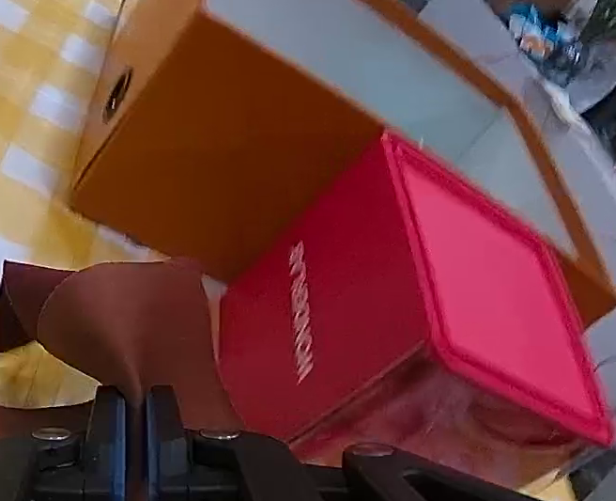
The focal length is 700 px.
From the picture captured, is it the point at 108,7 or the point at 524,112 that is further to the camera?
the point at 524,112

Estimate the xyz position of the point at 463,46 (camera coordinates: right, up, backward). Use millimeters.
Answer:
(615, 756, -2559)

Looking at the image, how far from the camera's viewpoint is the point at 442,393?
223 mm

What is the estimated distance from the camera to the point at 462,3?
2.648 metres

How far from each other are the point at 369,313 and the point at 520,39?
2.389 meters

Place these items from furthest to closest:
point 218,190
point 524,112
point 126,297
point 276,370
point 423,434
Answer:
point 524,112 → point 218,190 → point 276,370 → point 423,434 → point 126,297

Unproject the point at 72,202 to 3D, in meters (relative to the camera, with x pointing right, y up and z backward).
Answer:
(-0.106, 0.022, -0.306)

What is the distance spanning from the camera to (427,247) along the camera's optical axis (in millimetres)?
251

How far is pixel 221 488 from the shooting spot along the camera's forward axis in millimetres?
98

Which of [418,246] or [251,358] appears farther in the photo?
[251,358]

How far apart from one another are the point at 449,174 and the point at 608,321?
1597 millimetres

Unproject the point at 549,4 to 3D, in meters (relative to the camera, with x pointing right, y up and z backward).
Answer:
(0.963, 0.908, -2.464)

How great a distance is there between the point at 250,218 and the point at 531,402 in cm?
15.2

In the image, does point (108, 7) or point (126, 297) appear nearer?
point (126, 297)

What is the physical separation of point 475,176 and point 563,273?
20.2cm

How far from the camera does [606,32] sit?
2172 millimetres

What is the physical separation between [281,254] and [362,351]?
88mm

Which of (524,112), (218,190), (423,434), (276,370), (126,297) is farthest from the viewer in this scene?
(524,112)

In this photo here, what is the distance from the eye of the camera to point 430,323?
0.708 ft

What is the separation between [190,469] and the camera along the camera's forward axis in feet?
0.338

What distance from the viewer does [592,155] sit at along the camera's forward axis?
6.429 ft

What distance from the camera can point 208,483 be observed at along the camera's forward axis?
99 millimetres

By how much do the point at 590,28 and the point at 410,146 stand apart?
2.228 metres
